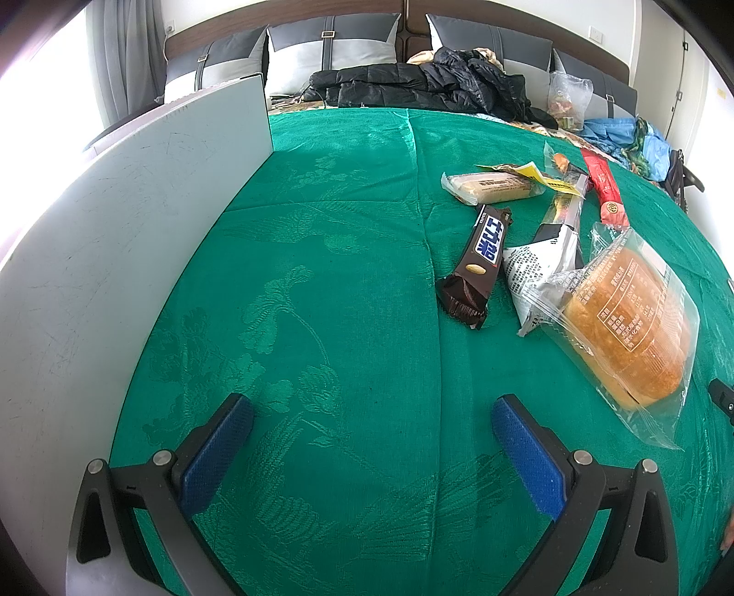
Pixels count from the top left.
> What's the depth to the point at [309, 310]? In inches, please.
5.6 inches.
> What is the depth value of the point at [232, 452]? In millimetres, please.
87 millimetres.
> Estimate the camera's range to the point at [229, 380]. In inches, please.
4.7 inches.
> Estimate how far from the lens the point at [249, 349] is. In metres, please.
0.128 metres.
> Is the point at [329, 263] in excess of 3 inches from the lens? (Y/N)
Y.
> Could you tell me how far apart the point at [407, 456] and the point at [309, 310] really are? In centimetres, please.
8.5 centimetres.
